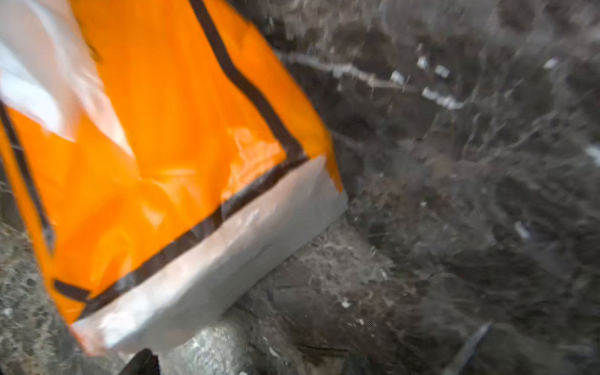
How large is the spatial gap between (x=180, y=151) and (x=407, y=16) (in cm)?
14.1

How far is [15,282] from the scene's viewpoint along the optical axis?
14.6cm

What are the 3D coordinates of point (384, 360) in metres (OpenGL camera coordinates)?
(0.032, -0.064, -0.125)

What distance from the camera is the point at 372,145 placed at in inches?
5.84

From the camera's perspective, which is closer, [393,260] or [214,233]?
[214,233]

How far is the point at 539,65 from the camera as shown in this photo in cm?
15.2

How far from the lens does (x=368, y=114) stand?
15.3 centimetres

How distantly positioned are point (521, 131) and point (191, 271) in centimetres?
14.5

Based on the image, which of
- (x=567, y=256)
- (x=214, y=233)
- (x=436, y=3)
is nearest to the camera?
(x=214, y=233)

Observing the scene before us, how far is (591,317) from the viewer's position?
125 mm

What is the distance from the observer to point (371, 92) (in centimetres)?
15.5

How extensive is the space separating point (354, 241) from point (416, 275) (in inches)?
1.04

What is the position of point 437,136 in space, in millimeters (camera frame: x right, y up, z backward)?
(60, 21, -147)

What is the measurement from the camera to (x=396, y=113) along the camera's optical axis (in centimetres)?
15.2

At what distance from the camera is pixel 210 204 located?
78 mm

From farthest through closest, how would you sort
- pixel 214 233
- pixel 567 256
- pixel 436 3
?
pixel 436 3 > pixel 567 256 > pixel 214 233

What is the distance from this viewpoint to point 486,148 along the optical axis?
14.4 cm

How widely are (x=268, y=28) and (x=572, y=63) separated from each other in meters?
0.139

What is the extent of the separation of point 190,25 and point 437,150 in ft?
0.374

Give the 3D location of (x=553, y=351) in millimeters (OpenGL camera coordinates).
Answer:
(88, -54, -123)

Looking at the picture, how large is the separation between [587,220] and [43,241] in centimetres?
19.2

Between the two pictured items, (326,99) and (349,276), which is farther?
(326,99)

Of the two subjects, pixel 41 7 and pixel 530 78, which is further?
pixel 530 78
